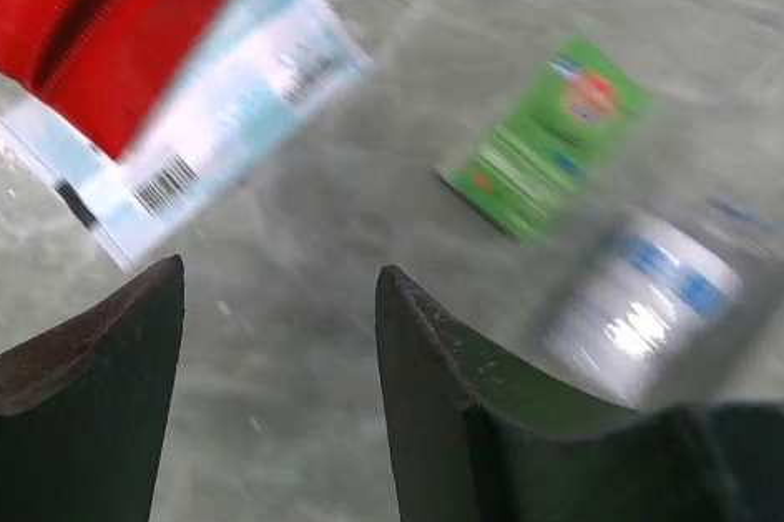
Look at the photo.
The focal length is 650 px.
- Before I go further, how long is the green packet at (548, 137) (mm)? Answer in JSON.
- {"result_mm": 58}
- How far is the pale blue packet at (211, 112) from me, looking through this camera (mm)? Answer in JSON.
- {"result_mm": 201}
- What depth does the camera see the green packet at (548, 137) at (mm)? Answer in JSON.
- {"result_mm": 195}
